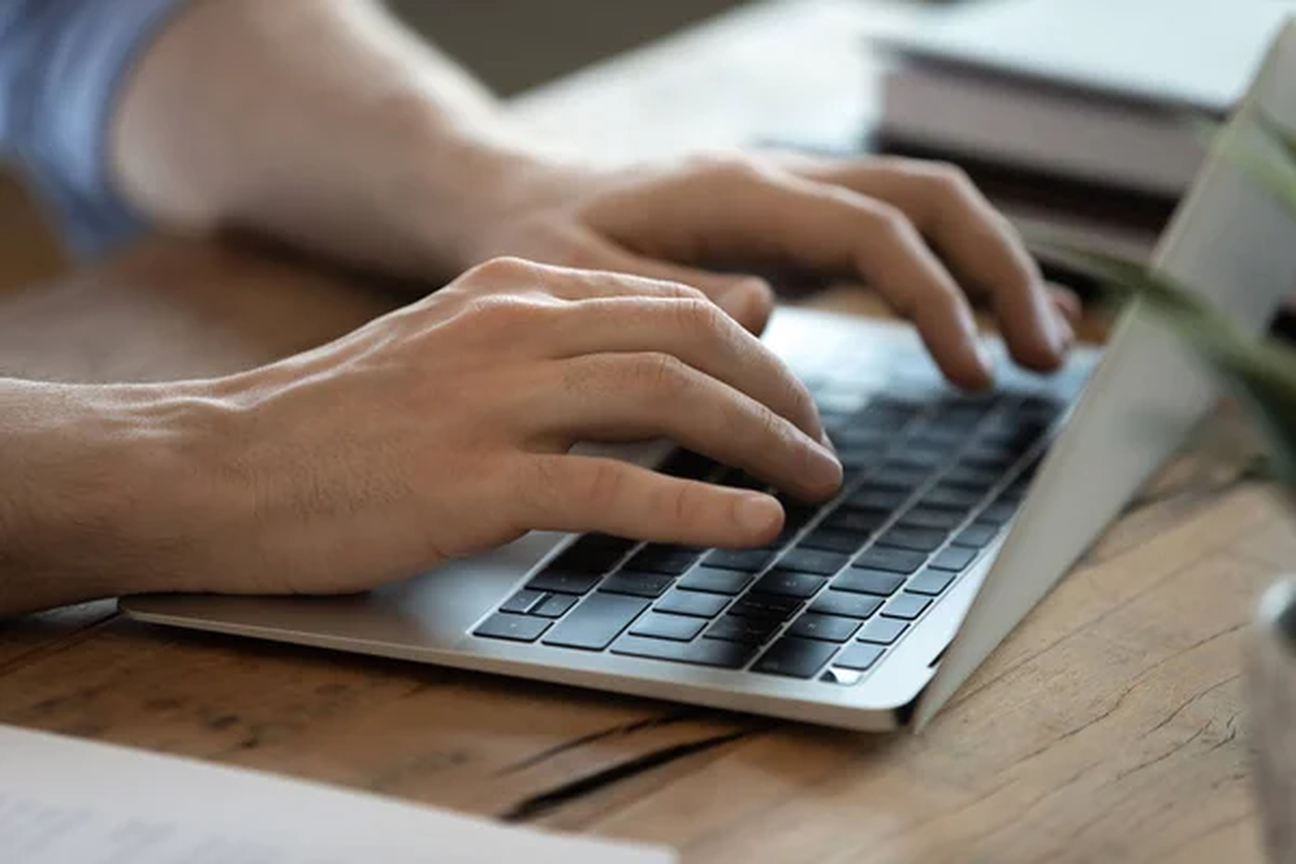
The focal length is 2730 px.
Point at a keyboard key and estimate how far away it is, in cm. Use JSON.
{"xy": [687, 651], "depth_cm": 72.1}
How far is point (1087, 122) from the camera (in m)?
1.016
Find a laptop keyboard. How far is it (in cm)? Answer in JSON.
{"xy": [815, 556], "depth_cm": 77.2}
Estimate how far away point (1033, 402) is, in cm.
89.2
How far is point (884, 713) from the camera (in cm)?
69.2
